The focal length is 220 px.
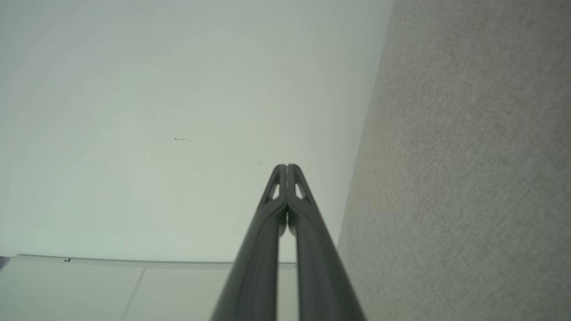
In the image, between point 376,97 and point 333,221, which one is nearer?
point 376,97

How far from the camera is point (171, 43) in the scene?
521mm

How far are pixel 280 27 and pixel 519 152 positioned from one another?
1.669 feet

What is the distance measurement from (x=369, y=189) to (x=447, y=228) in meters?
0.158

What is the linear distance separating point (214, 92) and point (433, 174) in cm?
54.6

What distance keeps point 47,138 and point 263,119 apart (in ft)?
2.344

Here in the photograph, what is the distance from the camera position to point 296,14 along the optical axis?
48.8cm

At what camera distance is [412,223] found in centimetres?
21.9

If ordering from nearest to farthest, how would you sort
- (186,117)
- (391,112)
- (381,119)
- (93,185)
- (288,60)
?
(391,112) < (381,119) < (288,60) < (186,117) < (93,185)

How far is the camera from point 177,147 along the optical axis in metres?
0.683

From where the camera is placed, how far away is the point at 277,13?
0.487m

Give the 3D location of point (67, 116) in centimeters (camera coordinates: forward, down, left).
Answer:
(63.0, -12.7, 65.9)

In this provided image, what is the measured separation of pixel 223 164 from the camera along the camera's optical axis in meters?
0.716

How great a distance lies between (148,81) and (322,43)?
1.518 ft

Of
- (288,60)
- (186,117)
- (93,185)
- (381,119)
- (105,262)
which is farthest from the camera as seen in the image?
(105,262)

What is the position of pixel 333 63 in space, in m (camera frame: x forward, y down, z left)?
(0.544, -0.238, -0.120)

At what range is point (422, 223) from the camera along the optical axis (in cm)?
20.4

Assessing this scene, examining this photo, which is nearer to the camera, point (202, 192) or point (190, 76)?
point (190, 76)

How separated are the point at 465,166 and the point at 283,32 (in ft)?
1.584

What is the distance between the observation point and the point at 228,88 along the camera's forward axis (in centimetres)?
58.1

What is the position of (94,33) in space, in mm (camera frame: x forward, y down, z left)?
(510, -307, 468)

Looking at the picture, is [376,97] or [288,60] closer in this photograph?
[376,97]

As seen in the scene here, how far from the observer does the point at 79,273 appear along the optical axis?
0.878 meters
